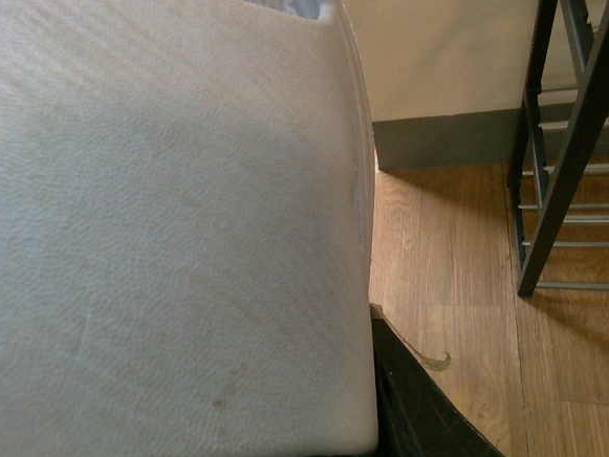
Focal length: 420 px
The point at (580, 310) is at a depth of 23 in.
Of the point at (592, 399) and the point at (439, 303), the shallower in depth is the point at (592, 399).
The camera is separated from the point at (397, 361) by 3 in.
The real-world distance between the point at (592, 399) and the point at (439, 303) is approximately 9 in.
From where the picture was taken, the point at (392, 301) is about 26 in away.
